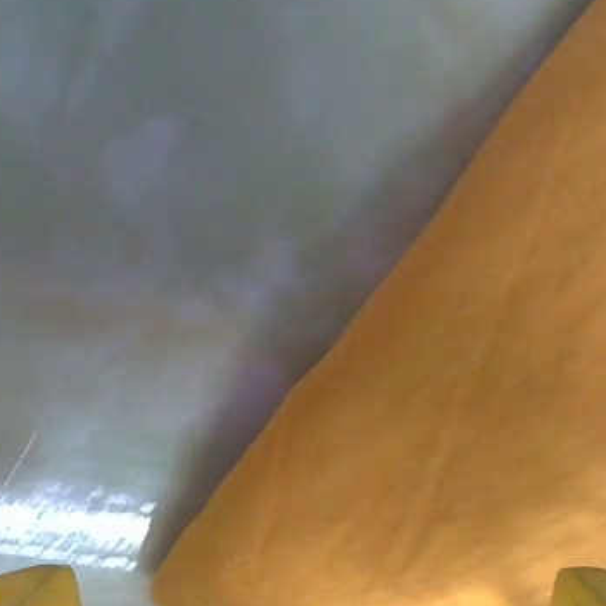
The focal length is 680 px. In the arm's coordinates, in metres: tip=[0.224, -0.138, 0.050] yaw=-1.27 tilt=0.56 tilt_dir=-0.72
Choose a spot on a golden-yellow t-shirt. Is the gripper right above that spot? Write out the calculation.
Golden-yellow t-shirt: pixel (582, 382)
Where the gripper would land: (217, 462)
Offset right in the picture ≈ 0.075 m
Offset up in the picture ≈ 0.011 m
Picture right, in the arm's axes = (cos(yaw), sin(yaw)) = (cos(-1.27), sin(-1.27)) = (0.296, -0.955)
Picture up, in the arm's axes = (-sin(yaw), cos(yaw)) = (0.955, 0.296)
Move = offset right * picture right + offset up * picture up = 0.075 * (0.296, -0.955) + 0.011 * (0.955, 0.296) = (0.033, -0.068) m
Target = tip + move = (0.224, -0.138) + (0.033, -0.068) = (0.257, -0.206) m
Distance to move = sqrt(0.033^2 + (-0.068)^2) = 0.076 m
Lined up (within 0.02 m)? 0.076 >= 0.02, so no
